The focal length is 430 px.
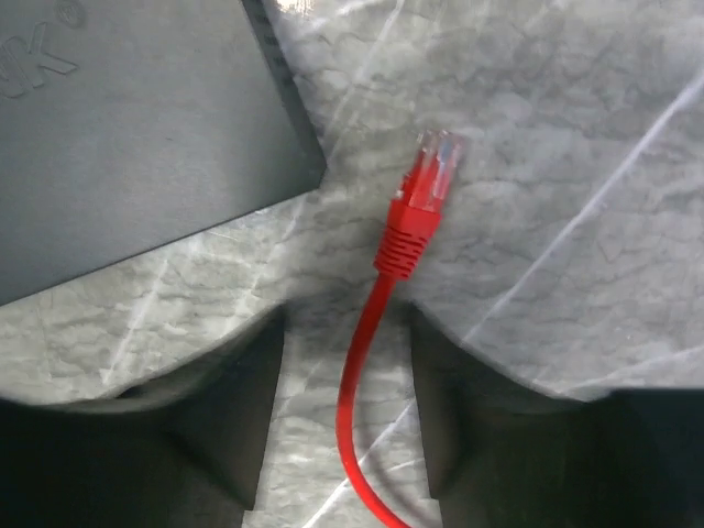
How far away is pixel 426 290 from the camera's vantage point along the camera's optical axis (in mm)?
146

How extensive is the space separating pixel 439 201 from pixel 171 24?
78mm

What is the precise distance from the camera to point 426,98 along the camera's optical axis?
12.1 cm

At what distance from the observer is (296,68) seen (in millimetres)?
118

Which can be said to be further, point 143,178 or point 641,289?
point 641,289

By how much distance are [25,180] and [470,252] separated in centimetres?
12.5

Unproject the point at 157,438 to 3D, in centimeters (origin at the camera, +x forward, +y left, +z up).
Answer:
(5.7, 2.7, -2.4)

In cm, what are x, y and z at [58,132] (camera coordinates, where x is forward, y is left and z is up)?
(10.2, 7.2, 3.1)

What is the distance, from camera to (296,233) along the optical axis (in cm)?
13.8

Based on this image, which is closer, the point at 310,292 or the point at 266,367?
the point at 266,367

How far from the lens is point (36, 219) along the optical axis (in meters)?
0.112

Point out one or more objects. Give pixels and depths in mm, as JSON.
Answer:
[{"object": "red plug", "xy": [428, 182], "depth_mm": 121}]

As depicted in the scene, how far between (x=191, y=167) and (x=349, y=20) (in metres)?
0.056

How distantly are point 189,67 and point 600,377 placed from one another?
0.168 meters

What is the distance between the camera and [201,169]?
10.5cm

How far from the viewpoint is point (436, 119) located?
0.403 feet

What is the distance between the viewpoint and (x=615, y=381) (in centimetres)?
16.2

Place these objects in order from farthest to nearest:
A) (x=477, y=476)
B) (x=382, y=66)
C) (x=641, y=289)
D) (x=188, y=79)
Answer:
(x=641, y=289) > (x=382, y=66) > (x=188, y=79) > (x=477, y=476)
